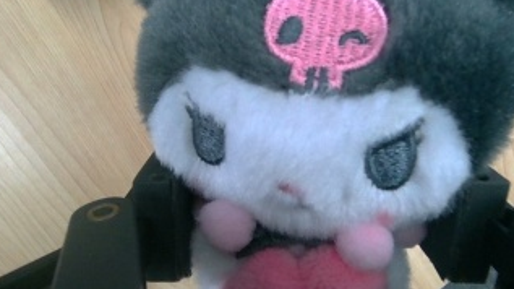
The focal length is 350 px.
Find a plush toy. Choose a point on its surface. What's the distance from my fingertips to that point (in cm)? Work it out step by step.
Where the fingertips would meet: at (297, 150), depth ≈ 11.2 cm
Plush toy: at (329, 69), depth ≈ 6.0 cm
Forward = object depth − fingertip depth = 6.0 − 11.2 = -5.2 cm
Right of the fingertips ≈ 0.1 cm
Down from the fingertips ≈ -1.8 cm
Straight-line distance = √(forward² + right² + down²) = √((-5.2)² + 0.1² + (-1.8)²) = 5.5 cm
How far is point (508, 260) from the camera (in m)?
0.07
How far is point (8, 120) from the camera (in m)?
0.29
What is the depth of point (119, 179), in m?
0.30
